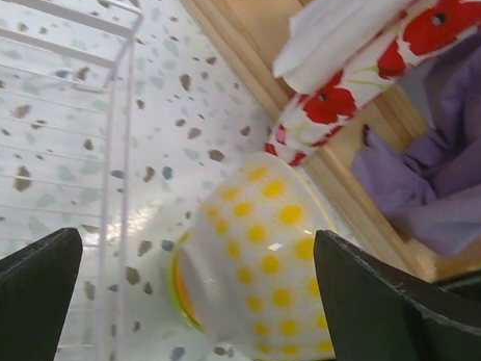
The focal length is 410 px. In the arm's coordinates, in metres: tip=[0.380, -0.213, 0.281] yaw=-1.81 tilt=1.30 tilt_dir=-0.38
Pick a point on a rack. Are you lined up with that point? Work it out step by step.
Rack: pixel (2, 159)
Where the gripper would land if lowered vertically: (76, 306)
Error right in the picture: about -0.085 m
Error up in the picture: about 0.126 m
Picture right, in the arm's axes = (cos(yaw), sin(yaw)) = (cos(-1.81), sin(-1.81)) = (-0.237, -0.972)
Picture up, in the arm's axes = (-sin(yaw), cos(yaw)) = (0.972, -0.237)
Move = error right * picture right + error up * picture up = -0.085 * (-0.237, -0.972) + 0.126 * (0.972, -0.237) = (0.143, 0.053) m
Goal = tip + move = (0.380, -0.213) + (0.143, 0.053) = (0.523, -0.160) m
Distance to move = sqrt(0.143^2 + 0.053^2) = 0.153 m
Lined up (within 0.02 m)? 0.153 >= 0.02, so no
